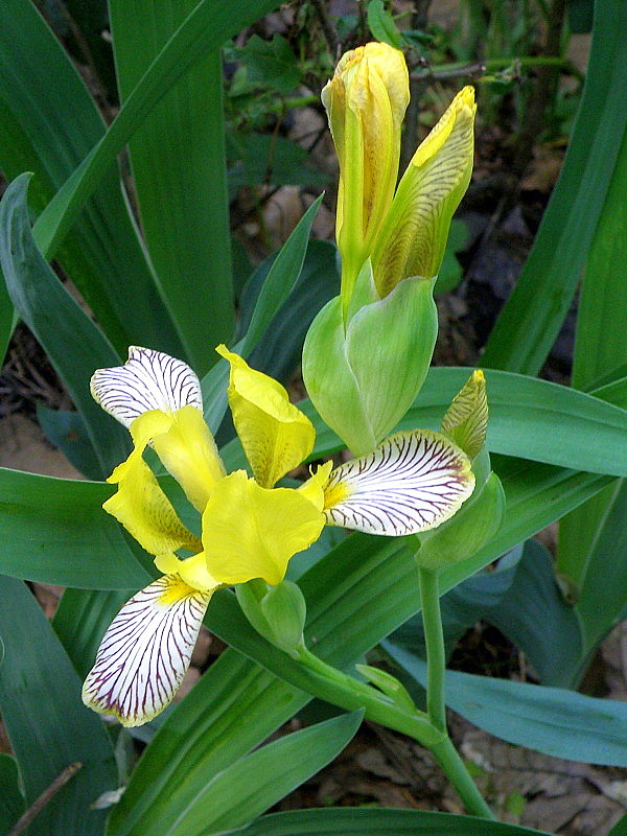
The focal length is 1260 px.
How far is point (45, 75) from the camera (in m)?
0.32
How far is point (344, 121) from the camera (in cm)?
21.3
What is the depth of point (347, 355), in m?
0.22
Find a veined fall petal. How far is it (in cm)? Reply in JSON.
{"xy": [426, 200], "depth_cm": 21.1}
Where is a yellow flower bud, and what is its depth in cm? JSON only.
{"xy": [366, 145], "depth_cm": 21.2}
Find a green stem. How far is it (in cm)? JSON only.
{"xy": [433, 648], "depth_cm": 24.7}
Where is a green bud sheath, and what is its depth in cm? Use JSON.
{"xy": [370, 363], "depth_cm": 22.2}
